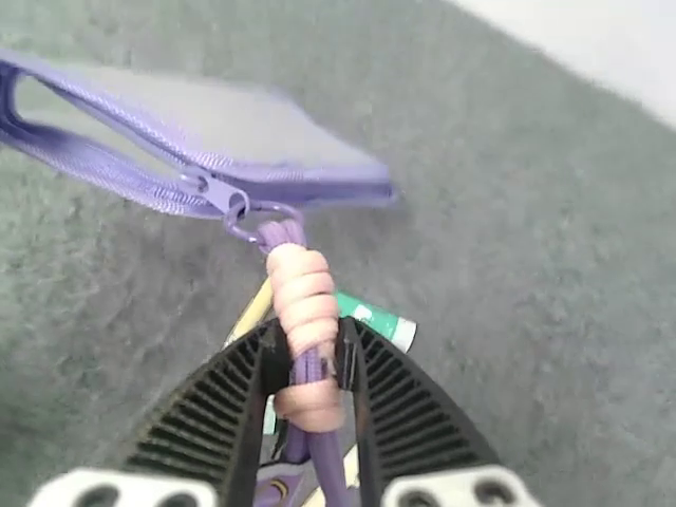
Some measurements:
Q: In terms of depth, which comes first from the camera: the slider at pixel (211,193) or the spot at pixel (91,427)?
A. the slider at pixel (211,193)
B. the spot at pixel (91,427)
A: A.
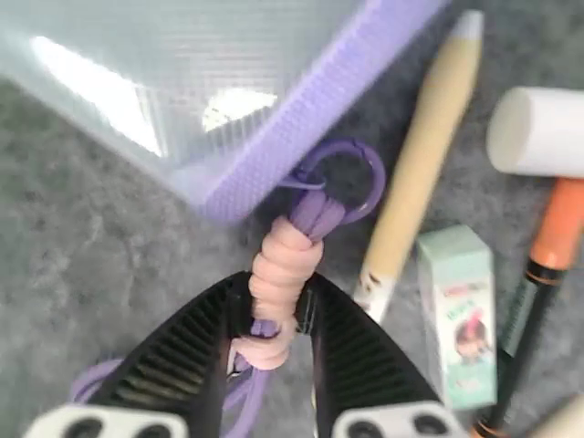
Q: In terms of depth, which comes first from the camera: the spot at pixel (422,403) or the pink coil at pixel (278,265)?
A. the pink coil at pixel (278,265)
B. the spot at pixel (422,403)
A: B.
